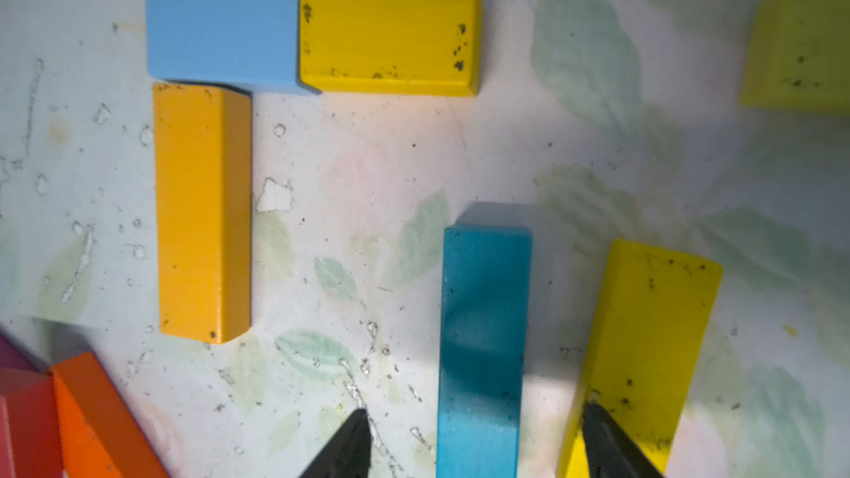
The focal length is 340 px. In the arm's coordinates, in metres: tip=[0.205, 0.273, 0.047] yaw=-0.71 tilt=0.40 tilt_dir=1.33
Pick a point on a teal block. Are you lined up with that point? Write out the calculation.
Teal block: at (480, 357)
Going straight down, the gripper lands at: (478, 381)
Offset right in the image ≈ 0.001 m
Offset up in the image ≈ 0.008 m
Image right, in the arm's axes = (cos(yaw), sin(yaw)) = (cos(-0.71), sin(-0.71)) = (0.758, -0.652)
Image up, in the arm's axes = (-sin(yaw), cos(yaw)) = (0.652, 0.758)
Move = offset right · image right + offset up · image up = 0.001 · (0.758, -0.652) + 0.008 · (0.652, 0.758) = (0.006, 0.005) m
New position = tip + move = (0.205, 0.273) + (0.006, 0.005) = (0.211, 0.278) m
Distance to move = √(0.006² + 0.005²) = 0.008 m
Lined up (within 0.02 m)? 0.008 < 0.02, so yes
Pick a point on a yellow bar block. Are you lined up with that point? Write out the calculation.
Yellow bar block: at (388, 39)
Going straight down, the gripper lands at: (478, 381)
Offset right in the image ≈ -0.030 m
Offset up in the image ≈ 0.104 m
Image right, in the arm's axes = (cos(yaw), sin(yaw)) = (cos(-0.71), sin(-0.71)) = (0.758, -0.652)
Image up, in the arm's axes = (-sin(yaw), cos(yaw)) = (0.652, 0.758)
Move = offset right · image right + offset up · image up = -0.030 · (0.758, -0.652) + 0.104 · (0.652, 0.758) = (0.045, 0.098) m
New position = tip + move = (0.205, 0.273) + (0.045, 0.098) = (0.250, 0.371) m
Distance to move = √(0.045² + 0.098²) = 0.108 m
Lined up (within 0.02 m)? 0.108 ≥ 0.02, so no
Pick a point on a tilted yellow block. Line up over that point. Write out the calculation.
Tilted yellow block: at (645, 357)
Going straight down, the gripper lands at: (478, 381)
Offset right in the image ≈ 0.052 m
Offset up in the image ≈ 0.012 m
Image right, in the arm's axes = (cos(yaw), sin(yaw)) = (cos(-0.71), sin(-0.71)) = (0.758, -0.652)
Image up, in the arm's axes = (-sin(yaw), cos(yaw)) = (0.652, 0.758)
Move = offset right · image right + offset up · image up = 0.052 · (0.758, -0.652) + 0.012 · (0.652, 0.758) = (0.047, -0.025) m
New position = tip + move = (0.205, 0.273) + (0.047, -0.025) = (0.252, 0.248) m
Distance to move = √(0.047² + (-0.025)²) = 0.053 m
Lined up already (within 0.02 m)? 0.053 ≥ 0.02, so no
